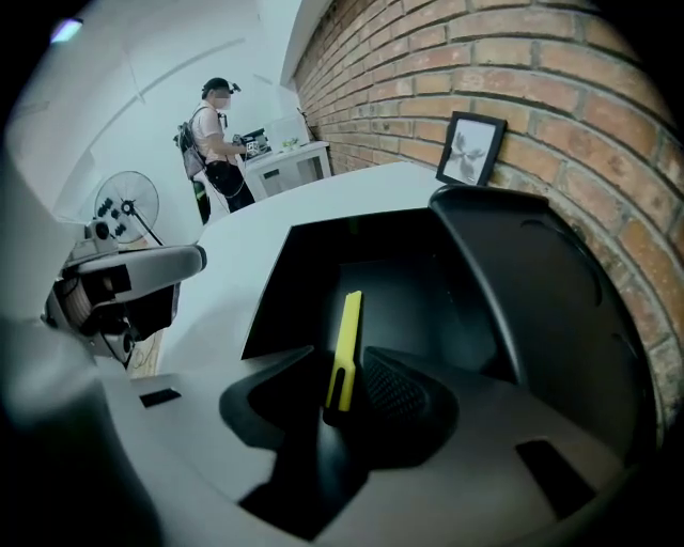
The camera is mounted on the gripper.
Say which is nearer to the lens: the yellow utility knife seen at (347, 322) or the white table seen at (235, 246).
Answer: the yellow utility knife
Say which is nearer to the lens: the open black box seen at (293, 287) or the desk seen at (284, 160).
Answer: the open black box
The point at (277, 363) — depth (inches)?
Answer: about 3 inches
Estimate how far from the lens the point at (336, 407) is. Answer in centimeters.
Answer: about 10 centimeters
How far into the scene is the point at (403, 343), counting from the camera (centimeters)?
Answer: about 11 centimeters
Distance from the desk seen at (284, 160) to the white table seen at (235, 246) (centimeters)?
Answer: about 99 centimeters
